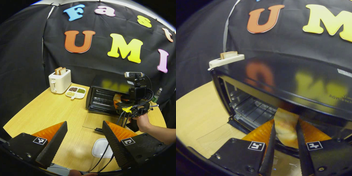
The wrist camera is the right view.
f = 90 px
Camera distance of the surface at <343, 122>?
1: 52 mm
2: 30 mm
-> 1
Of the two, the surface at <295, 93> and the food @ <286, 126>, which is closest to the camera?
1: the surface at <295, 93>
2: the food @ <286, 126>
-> 1
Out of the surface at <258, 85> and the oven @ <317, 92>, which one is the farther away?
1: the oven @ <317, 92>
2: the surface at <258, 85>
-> 2
